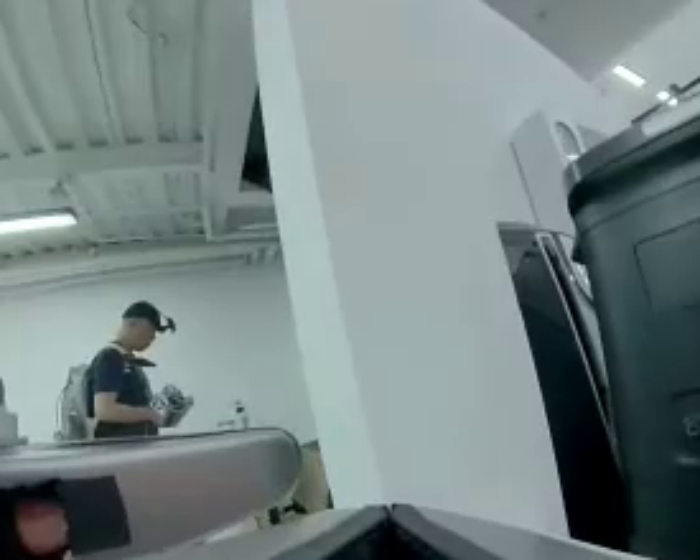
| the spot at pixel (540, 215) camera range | 1.81 m |
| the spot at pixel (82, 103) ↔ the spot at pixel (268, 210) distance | 1.76 m |
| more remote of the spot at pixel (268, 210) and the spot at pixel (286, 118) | the spot at pixel (268, 210) |
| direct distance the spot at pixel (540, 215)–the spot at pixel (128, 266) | 3.45 m |
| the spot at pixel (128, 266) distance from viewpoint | 3.44 m |
